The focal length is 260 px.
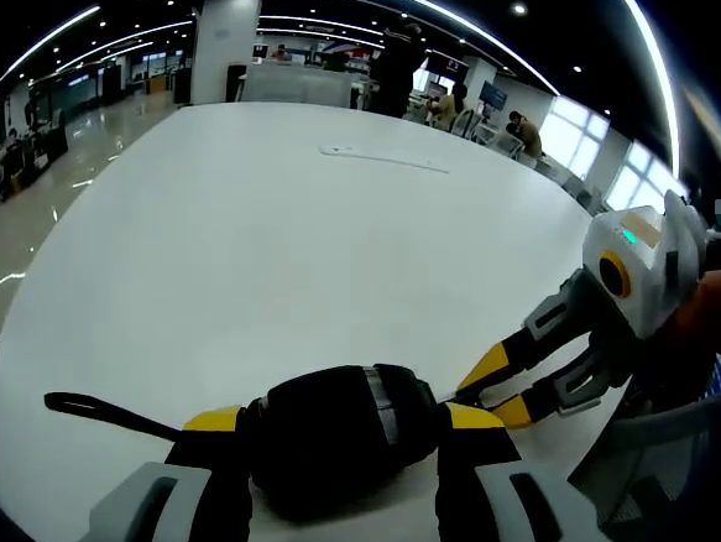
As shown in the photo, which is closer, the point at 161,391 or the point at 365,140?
the point at 161,391

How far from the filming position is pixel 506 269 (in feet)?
1.075

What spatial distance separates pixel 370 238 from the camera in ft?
0.960

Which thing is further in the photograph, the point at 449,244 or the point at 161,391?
the point at 449,244

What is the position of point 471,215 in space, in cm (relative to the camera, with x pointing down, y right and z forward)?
(-9.7, 19.3, 42.0)

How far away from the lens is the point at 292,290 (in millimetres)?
214

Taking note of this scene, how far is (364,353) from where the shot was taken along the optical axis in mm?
188

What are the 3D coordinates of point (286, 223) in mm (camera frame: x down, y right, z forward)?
(-53, -81, 277)

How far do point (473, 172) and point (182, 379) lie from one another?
2.503 ft

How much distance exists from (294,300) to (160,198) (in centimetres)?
24.8

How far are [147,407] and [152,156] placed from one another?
465 millimetres

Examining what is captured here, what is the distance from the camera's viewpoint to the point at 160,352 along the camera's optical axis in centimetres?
14.1

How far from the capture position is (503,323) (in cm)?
24.7

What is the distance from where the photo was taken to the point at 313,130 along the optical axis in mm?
574

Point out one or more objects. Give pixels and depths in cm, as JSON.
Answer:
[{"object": "black tape measure case", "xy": [334, 437], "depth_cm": 7.0}]

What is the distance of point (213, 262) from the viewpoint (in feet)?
0.698

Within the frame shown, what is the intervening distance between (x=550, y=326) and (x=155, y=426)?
27.6 cm

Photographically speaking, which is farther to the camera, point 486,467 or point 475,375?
point 475,375
